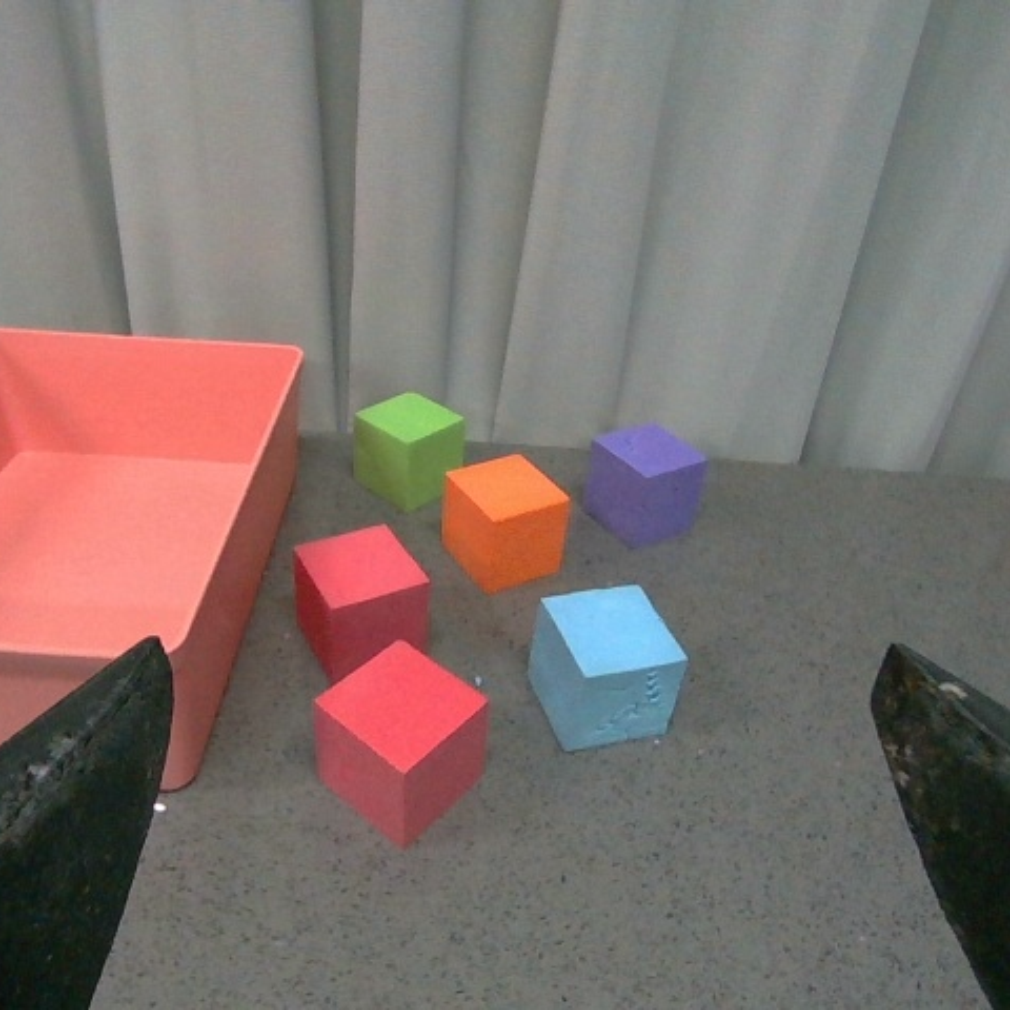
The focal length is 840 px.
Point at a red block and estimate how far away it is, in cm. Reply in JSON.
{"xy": [400, 731], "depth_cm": 37.9}
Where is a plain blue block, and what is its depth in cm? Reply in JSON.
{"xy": [604, 657], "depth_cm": 42.5}
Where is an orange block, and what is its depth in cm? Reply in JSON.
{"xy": [508, 516], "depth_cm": 52.6}
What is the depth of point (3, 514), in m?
0.597
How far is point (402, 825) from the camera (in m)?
0.384
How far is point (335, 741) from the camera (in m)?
0.394
